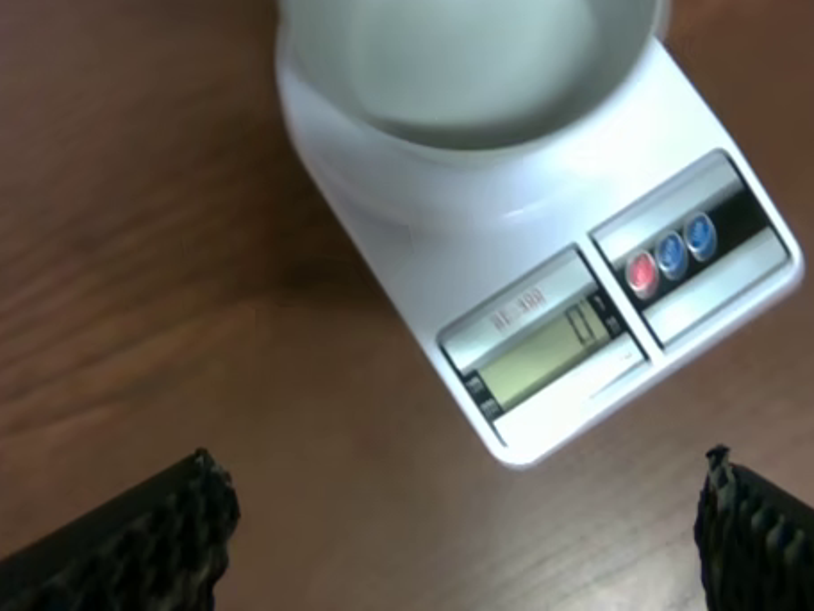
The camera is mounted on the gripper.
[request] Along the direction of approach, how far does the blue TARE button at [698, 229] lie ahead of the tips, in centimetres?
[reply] 15.1 cm
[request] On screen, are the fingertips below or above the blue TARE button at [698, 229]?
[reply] below
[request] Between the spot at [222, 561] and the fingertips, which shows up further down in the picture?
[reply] the spot at [222, 561]
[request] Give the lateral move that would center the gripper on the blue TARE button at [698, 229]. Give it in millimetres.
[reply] right by 93 mm
